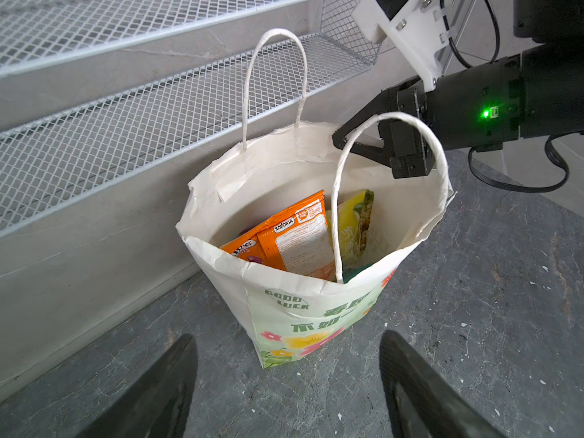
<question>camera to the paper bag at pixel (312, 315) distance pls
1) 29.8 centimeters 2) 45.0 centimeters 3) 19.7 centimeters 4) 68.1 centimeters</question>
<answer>3) 19.7 centimeters</answer>
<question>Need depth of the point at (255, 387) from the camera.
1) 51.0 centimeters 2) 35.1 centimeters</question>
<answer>2) 35.1 centimeters</answer>
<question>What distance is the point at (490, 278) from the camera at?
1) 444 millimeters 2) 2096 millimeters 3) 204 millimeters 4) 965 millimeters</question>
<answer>1) 444 millimeters</answer>
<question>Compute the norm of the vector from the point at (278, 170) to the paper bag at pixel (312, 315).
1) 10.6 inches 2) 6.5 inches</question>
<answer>2) 6.5 inches</answer>
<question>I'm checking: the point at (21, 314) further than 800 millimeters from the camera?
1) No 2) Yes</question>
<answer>1) No</answer>
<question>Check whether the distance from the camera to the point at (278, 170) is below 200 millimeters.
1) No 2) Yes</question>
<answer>1) No</answer>
